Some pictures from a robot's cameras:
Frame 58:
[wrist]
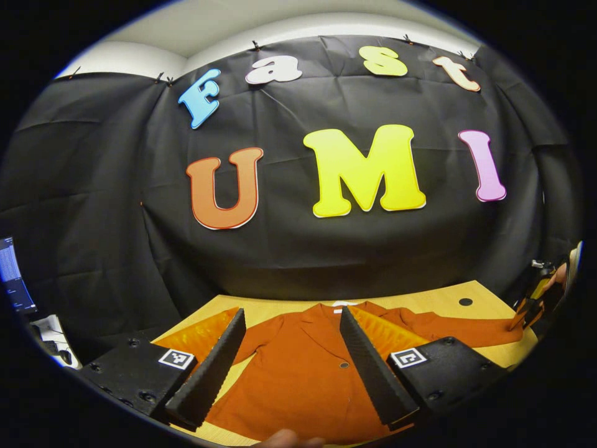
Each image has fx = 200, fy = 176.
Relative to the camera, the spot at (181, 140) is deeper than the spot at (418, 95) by twenty-three centimetres.
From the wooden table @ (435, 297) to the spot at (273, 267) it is fifty-eight centimetres.
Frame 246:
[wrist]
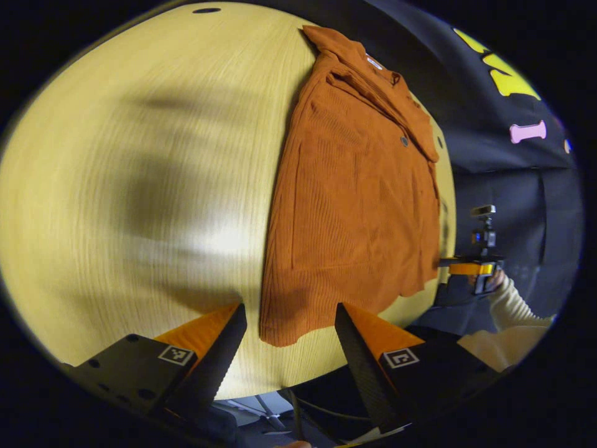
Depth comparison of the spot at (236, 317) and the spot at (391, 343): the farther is the spot at (236, 317).
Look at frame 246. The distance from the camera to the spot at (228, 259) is fourteen centimetres.
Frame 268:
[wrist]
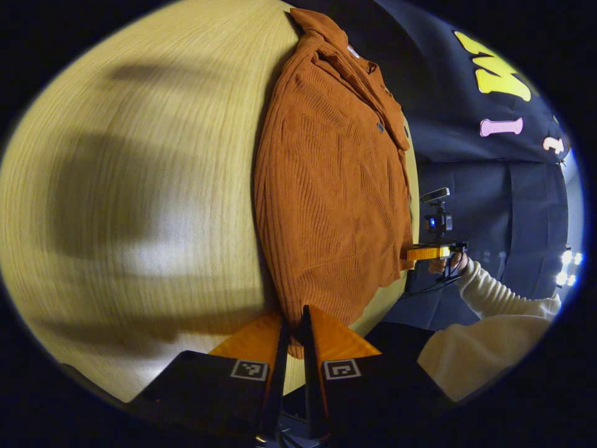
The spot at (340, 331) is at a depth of nine centimetres.
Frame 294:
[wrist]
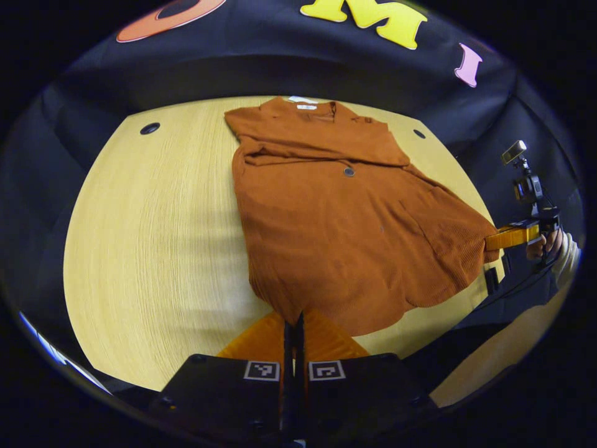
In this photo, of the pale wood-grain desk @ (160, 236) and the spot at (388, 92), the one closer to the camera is the pale wood-grain desk @ (160, 236).
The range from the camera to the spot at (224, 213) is twenty-six centimetres.
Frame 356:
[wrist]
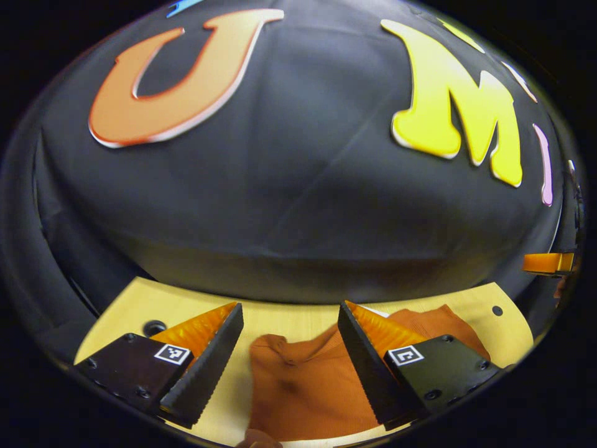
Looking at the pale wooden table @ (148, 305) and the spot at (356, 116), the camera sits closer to the spot at (356, 116).
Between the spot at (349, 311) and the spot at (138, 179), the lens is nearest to the spot at (349, 311).
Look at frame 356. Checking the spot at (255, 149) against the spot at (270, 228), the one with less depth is the spot at (255, 149).
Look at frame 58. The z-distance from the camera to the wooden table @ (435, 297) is fifty-two centimetres.
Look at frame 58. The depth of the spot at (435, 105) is forty-four centimetres.
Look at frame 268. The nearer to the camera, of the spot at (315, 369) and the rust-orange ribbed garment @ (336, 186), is the spot at (315, 369).
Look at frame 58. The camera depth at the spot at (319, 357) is thirty-six centimetres.
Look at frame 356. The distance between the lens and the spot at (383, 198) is nineteen centimetres.
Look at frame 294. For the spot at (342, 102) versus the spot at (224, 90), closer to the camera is the spot at (224, 90).
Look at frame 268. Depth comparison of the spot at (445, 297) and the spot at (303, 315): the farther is the spot at (445, 297).
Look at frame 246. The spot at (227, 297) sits fourteen centimetres from the camera.
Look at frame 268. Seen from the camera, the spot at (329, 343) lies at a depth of eight centimetres.
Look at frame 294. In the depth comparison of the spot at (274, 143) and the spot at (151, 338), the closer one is the spot at (151, 338).
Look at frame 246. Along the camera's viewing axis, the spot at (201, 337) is eight centimetres out.
